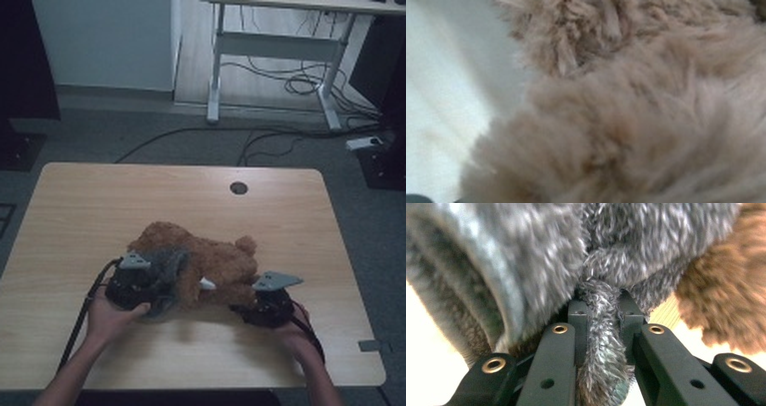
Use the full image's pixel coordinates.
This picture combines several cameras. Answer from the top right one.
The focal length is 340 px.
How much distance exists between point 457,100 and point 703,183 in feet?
0.403

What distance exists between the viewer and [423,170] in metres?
0.140

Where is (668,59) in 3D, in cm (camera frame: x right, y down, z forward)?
(1.9, -1.0, 7.4)

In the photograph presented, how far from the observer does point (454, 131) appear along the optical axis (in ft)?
0.480

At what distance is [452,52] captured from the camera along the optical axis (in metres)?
0.169

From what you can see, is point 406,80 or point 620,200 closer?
point 620,200

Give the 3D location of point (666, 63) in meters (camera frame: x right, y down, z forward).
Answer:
(0.018, -0.009, 0.073)

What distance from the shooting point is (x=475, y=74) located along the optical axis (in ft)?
0.524

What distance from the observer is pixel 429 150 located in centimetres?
14.4

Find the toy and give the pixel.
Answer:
(688, 122)

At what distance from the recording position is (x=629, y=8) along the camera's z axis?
0.268ft

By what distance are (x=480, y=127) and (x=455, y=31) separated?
0.200ft

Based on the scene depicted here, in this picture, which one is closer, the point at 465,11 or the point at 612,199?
the point at 612,199

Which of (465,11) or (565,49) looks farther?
(465,11)

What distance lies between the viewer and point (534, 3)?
0.090 meters

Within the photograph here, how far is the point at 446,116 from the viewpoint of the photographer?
0.151 m

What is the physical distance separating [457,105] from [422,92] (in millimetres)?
20
